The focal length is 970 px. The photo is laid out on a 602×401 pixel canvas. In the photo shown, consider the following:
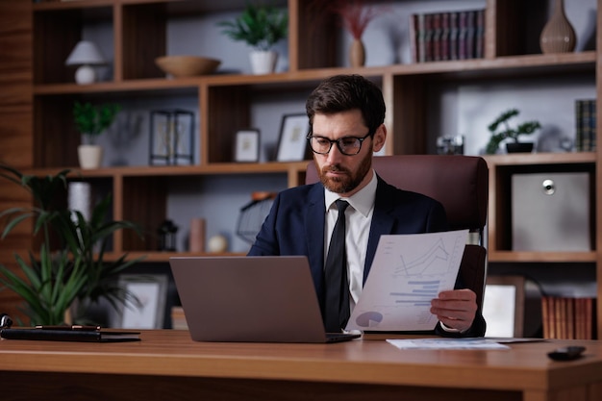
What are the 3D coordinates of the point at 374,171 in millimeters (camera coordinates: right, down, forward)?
(184, -72, 2438)

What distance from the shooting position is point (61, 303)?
3.54 meters

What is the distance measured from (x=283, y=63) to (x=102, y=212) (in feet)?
3.46

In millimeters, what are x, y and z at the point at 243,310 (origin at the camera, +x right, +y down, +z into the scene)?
(-104, 200, 1774)

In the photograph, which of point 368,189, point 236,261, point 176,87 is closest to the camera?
point 236,261

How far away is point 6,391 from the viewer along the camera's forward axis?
201 cm

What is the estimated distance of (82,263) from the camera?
12.5 ft

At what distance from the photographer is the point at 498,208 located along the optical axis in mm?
3605

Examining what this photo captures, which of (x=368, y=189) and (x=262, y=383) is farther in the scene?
(x=368, y=189)

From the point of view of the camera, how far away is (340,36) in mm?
4102

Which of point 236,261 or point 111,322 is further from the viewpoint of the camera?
point 111,322

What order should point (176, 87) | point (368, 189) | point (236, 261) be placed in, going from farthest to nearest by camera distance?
point (176, 87)
point (368, 189)
point (236, 261)

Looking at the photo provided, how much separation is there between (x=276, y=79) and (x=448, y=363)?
8.36ft

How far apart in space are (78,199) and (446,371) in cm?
304

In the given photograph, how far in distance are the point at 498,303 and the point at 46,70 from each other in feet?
7.24

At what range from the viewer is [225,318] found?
1797mm

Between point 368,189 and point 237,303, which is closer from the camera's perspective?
point 237,303

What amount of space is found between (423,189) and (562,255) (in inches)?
48.3

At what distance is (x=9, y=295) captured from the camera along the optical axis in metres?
4.17

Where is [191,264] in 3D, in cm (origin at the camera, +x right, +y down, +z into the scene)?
(-20, 12, 178)

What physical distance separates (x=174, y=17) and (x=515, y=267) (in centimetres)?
187

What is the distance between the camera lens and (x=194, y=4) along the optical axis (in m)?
4.16

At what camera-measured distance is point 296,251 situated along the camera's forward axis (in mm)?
2365
